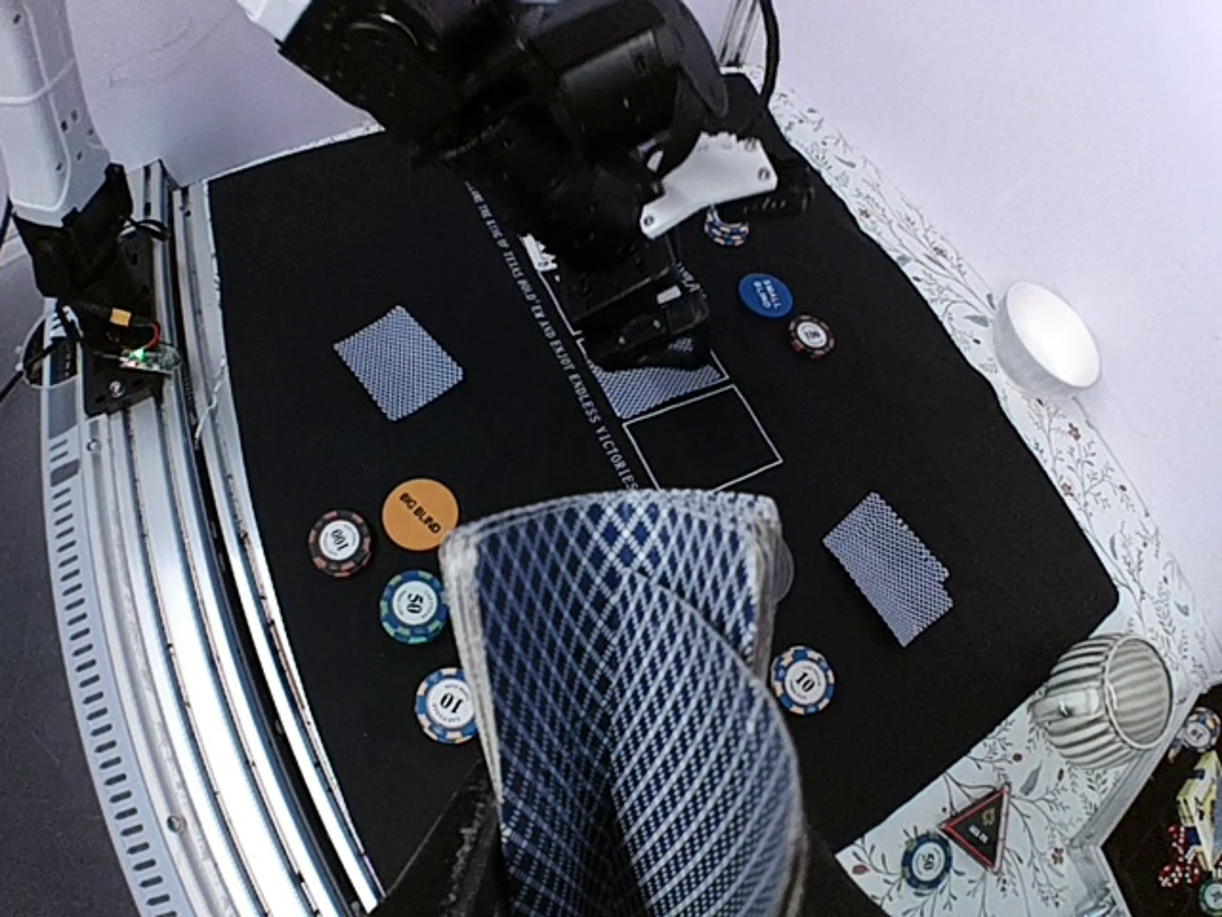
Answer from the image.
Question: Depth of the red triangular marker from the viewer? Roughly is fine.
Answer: 34 cm.

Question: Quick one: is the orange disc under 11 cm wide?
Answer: Yes.

